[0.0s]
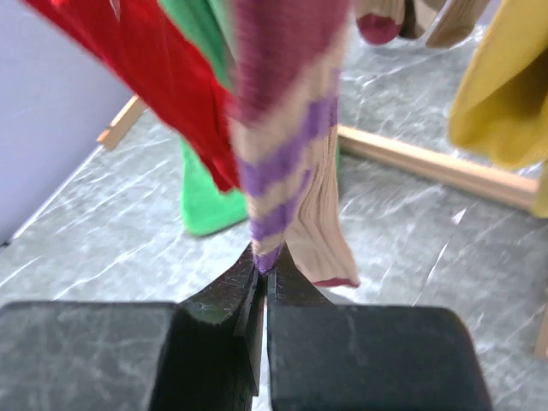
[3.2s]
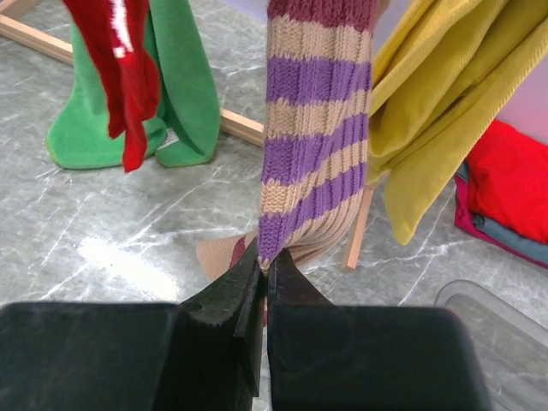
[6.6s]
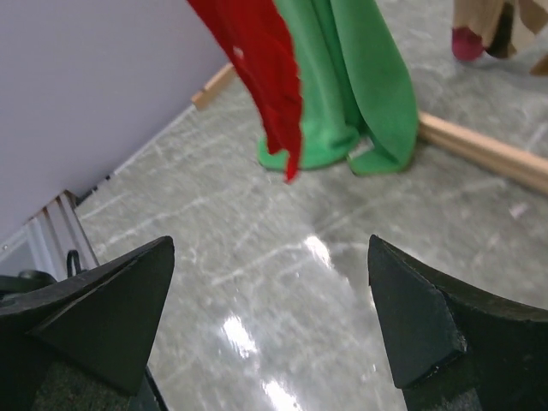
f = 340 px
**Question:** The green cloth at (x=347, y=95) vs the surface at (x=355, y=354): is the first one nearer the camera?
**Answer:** no

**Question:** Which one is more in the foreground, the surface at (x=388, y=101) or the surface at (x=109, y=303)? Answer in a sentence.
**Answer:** For the surface at (x=388, y=101) versus the surface at (x=109, y=303), closer to the camera is the surface at (x=109, y=303).

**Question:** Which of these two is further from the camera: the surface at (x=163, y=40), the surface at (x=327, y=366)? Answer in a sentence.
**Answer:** Between the surface at (x=163, y=40) and the surface at (x=327, y=366), the more distant from the lens is the surface at (x=163, y=40).

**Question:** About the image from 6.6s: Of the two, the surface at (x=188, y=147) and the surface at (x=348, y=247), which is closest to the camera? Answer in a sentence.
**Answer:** Between the surface at (x=188, y=147) and the surface at (x=348, y=247), the one closer to the camera is the surface at (x=348, y=247).

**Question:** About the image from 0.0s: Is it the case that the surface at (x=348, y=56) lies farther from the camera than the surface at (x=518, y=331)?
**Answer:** yes

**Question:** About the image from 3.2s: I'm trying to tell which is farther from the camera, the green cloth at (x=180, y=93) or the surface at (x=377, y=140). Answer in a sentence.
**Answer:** Between the green cloth at (x=180, y=93) and the surface at (x=377, y=140), the greater distance from the camera belongs to the green cloth at (x=180, y=93).

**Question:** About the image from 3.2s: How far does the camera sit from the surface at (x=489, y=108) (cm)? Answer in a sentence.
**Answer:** Measured from the camera, the surface at (x=489, y=108) is 21.7 cm away.

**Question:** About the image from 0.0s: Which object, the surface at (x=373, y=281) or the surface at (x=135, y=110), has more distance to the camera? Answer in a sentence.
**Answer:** Comparing the surface at (x=373, y=281) with the surface at (x=135, y=110), the object at greater depth is the surface at (x=135, y=110).

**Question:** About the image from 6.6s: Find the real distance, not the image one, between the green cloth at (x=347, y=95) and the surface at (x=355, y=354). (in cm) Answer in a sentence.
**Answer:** The vector from the green cloth at (x=347, y=95) to the surface at (x=355, y=354) has a length of 28.8 cm.

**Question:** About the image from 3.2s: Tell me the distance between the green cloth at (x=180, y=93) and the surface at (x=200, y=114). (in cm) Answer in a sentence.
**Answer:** In the real scene, the green cloth at (x=180, y=93) and the surface at (x=200, y=114) are separated by 3.8 cm, point to point.

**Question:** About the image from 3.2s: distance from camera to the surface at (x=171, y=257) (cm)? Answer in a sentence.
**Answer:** Looking through the camera, the surface at (x=171, y=257) is about 40.3 cm away.

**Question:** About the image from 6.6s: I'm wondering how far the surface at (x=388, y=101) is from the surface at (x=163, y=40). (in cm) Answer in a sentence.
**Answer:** A string stretched from the surface at (x=163, y=40) to the surface at (x=388, y=101) would measure 40.5 cm.

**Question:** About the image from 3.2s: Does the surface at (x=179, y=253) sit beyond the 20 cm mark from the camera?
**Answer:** yes

